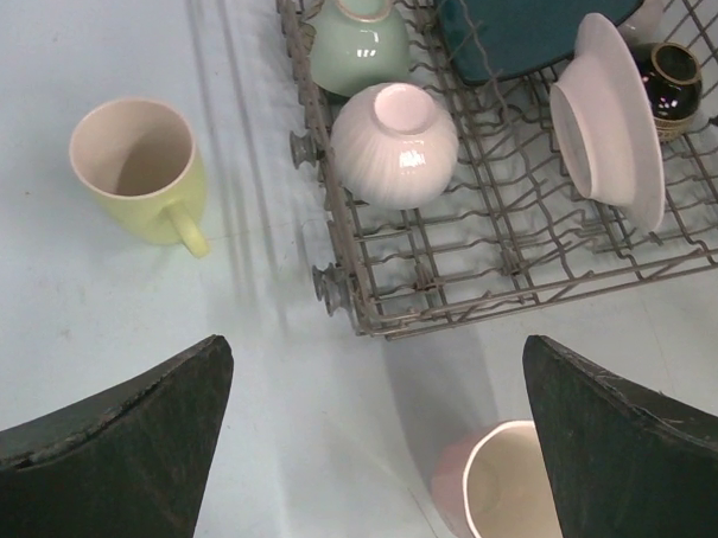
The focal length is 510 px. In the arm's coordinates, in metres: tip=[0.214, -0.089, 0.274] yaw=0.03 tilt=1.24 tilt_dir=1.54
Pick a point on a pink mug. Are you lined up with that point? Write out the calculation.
Pink mug: pixel (494, 503)
Spot straight below the gripper: (326, 425)
Error right in the picture: about 0.127 m
Error up in the picture: about -0.058 m
Picture right, in the arm's axes = (cos(yaw), sin(yaw)) = (cos(0.03), sin(0.03)) = (1.000, 0.030)
Picture up, in the arm's axes = (-sin(yaw), cos(yaw)) = (-0.030, 1.000)
Move = error right * picture right + error up * picture up = 0.127 * (1.000, 0.030) + (-0.058) * (-0.030, 1.000) = (0.129, -0.054) m
Goal = tip + move = (0.214, -0.089) + (0.129, -0.054) = (0.343, -0.143) m
Length of the move = sqrt(0.129^2 + (-0.054)^2) = 0.140 m
Lined up (within 0.02 m)? 0.140 >= 0.02, so no
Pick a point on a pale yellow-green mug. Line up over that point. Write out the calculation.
Pale yellow-green mug: pixel (134, 152)
Spot straight below the gripper: (326, 425)
Error right in the picture: about -0.154 m
Error up in the picture: about 0.195 m
Picture right, in the arm's axes = (cos(yaw), sin(yaw)) = (cos(0.03), sin(0.03)) = (1.000, 0.030)
Picture up, in the arm's axes = (-sin(yaw), cos(yaw)) = (-0.030, 1.000)
Move = error right * picture right + error up * picture up = -0.154 * (1.000, 0.030) + 0.195 * (-0.030, 1.000) = (-0.160, 0.190) m
Goal = tip + move = (0.214, -0.089) + (-0.160, 0.190) = (0.054, 0.101) m
Length of the move = sqrt((-0.160)^2 + 0.190^2) = 0.248 m
Already lined up (within 0.02 m)? 0.248 >= 0.02, so no
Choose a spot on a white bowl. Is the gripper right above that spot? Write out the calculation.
White bowl: pixel (393, 128)
Spot straight below the gripper: (326, 425)
Error right in the picture: about 0.044 m
Error up in the picture: about 0.228 m
Picture right, in the arm's axes = (cos(yaw), sin(yaw)) = (cos(0.03), sin(0.03)) = (1.000, 0.030)
Picture up, in the arm's axes = (-sin(yaw), cos(yaw)) = (-0.030, 1.000)
Move = error right * picture right + error up * picture up = 0.044 * (1.000, 0.030) + 0.228 * (-0.030, 1.000) = (0.037, 0.229) m
Goal = tip + move = (0.214, -0.089) + (0.037, 0.229) = (0.251, 0.140) m
Length of the move = sqrt(0.037^2 + 0.229^2) = 0.232 m
Lined up (within 0.02 m)? 0.232 >= 0.02, so no
